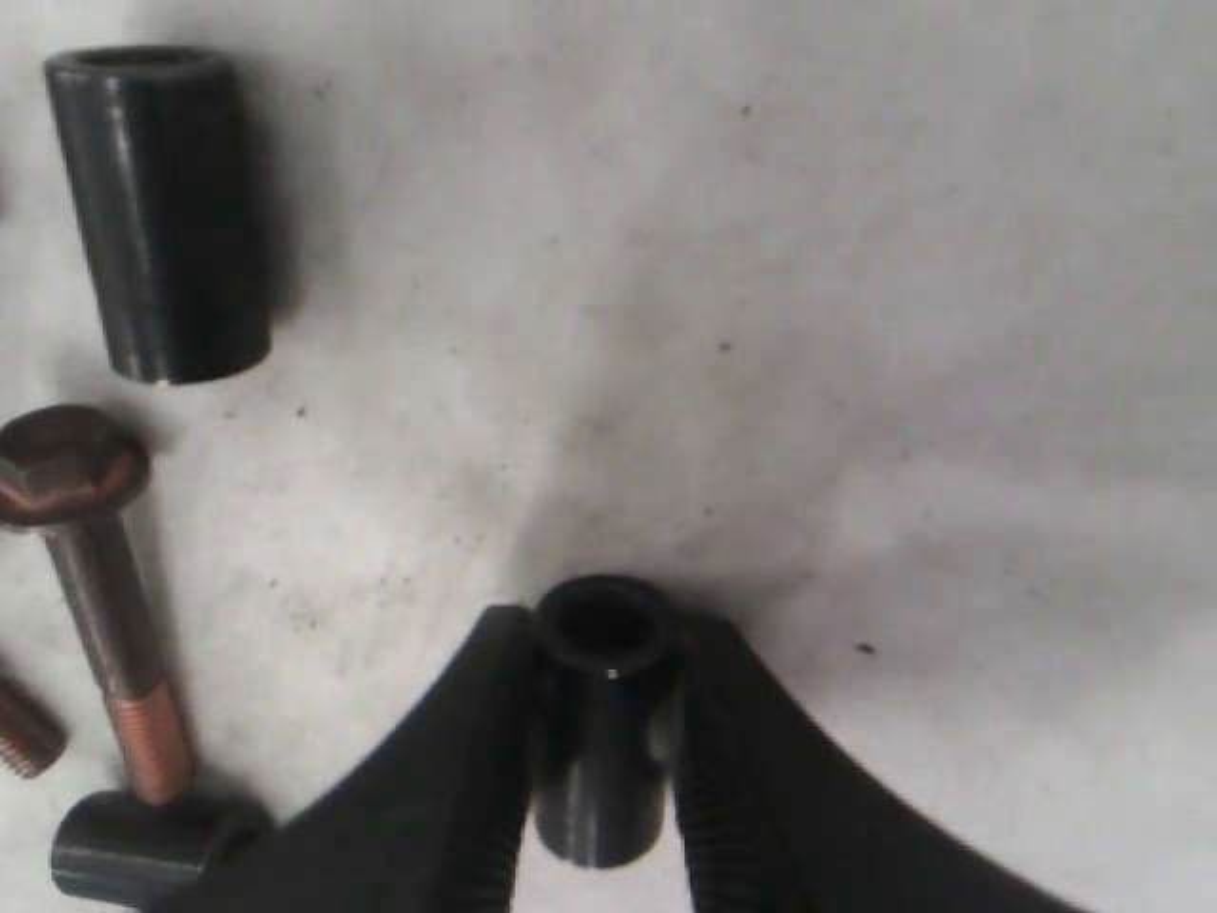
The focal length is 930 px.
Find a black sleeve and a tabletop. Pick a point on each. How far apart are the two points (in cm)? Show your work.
Black sleeve: at (603, 759), depth ≈ 10.9 cm
Tabletop: at (953, 288), depth ≈ 9.4 cm
Gap across the image ≈ 6.3 cm
Depth gap = 10.9 − 9.4 = 1.5 cm
Total distance = √(gap across the image² + depth gap²) = √(6.3² + 1.5²) = 6.5 cm
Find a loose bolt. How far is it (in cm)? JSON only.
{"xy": [105, 588], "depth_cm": 13.5}
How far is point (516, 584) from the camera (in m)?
0.13
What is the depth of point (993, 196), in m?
0.09
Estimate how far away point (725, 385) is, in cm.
10.6
